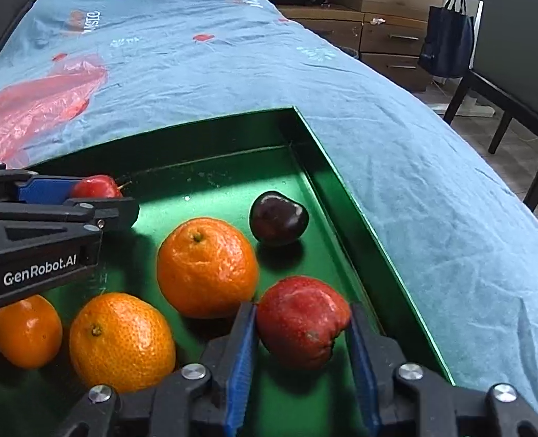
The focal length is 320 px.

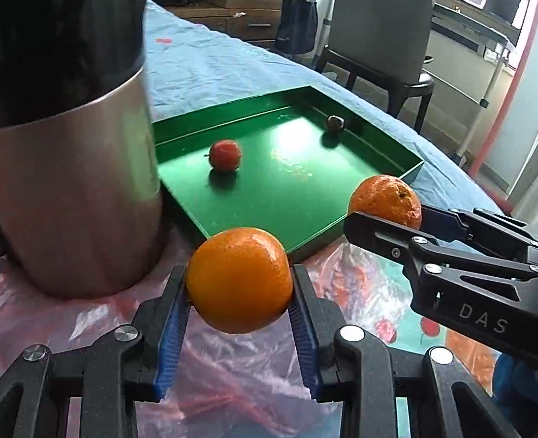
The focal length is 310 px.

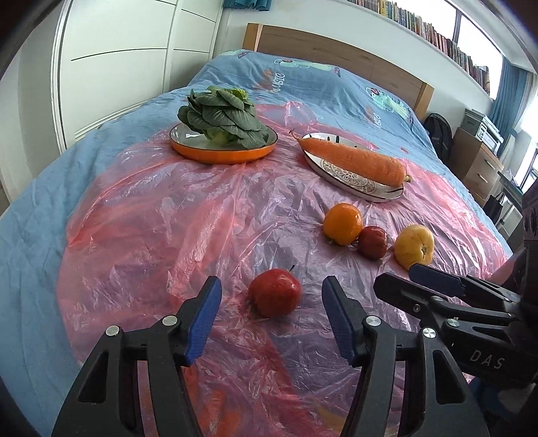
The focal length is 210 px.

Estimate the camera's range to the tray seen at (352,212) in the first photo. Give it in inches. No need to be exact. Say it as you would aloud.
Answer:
Six inches
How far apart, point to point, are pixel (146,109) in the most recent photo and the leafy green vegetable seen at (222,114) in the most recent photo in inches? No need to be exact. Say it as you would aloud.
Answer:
Thirteen inches
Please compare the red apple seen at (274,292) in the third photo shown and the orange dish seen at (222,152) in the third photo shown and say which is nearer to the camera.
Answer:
The red apple
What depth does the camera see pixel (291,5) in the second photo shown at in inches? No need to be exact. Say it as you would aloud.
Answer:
Fifty-six inches
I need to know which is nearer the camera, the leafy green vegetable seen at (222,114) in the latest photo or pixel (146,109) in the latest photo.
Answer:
The leafy green vegetable seen at (222,114) in the latest photo
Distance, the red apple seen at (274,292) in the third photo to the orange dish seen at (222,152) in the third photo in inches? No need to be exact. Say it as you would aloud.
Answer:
Seven inches
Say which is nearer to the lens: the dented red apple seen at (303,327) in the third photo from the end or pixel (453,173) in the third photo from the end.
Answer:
The dented red apple seen at (303,327) in the third photo from the end
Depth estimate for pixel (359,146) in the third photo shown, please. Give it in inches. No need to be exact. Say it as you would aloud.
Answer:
Fifteen inches
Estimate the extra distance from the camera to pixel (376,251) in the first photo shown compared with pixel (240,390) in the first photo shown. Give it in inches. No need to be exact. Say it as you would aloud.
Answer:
Two inches
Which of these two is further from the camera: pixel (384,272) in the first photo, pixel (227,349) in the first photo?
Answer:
Pixel (384,272) in the first photo
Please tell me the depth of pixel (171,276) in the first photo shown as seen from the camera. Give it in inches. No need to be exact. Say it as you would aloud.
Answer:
Five inches
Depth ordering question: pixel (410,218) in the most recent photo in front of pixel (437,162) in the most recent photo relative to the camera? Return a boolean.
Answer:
True
